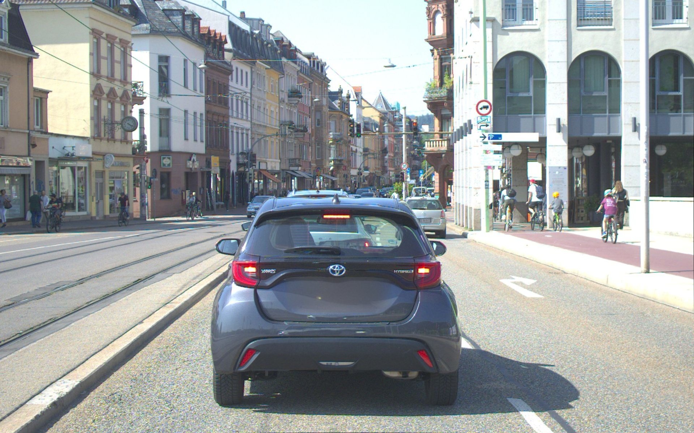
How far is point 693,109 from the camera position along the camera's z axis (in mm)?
47271

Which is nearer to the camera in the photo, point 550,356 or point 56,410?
point 56,410

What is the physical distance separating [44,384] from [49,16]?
6269cm

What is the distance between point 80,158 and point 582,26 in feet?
95.3

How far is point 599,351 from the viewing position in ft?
39.8

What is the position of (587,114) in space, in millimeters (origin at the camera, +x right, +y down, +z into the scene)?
(9273, -3730, 47359)

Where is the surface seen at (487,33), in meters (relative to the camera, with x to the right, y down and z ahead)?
(5.45, -6.79, 47.22)

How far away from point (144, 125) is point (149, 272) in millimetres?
49432

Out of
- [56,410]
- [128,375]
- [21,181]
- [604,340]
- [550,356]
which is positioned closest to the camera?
[56,410]

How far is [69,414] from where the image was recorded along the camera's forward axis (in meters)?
8.38

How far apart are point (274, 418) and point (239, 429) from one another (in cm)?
42

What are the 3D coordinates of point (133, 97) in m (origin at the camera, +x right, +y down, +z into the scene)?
(-12.70, -6.87, 74.62)

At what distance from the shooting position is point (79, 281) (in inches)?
811

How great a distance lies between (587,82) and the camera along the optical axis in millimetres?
47603

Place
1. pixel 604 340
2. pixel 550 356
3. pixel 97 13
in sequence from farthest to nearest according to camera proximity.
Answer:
pixel 97 13
pixel 604 340
pixel 550 356

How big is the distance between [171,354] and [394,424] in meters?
3.74

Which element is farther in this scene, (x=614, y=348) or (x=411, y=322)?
(x=614, y=348)

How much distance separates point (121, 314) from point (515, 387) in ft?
20.3

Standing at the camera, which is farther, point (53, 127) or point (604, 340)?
point (53, 127)

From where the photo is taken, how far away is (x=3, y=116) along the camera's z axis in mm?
55690

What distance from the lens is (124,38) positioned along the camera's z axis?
72872 mm

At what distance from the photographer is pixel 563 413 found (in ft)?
28.7

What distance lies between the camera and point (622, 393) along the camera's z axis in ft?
31.5
